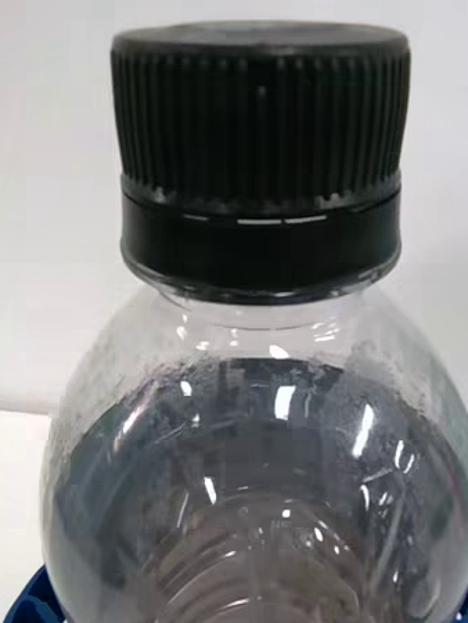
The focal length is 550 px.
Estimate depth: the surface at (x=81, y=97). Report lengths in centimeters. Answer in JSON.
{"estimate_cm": 28.2}
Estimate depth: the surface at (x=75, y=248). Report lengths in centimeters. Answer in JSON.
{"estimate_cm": 32.1}
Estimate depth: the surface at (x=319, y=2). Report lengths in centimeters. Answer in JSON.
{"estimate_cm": 25.7}
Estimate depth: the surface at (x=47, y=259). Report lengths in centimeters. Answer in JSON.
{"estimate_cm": 32.6}
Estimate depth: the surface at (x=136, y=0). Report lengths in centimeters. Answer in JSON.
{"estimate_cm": 26.0}
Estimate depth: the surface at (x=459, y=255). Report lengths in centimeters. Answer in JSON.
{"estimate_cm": 31.2}
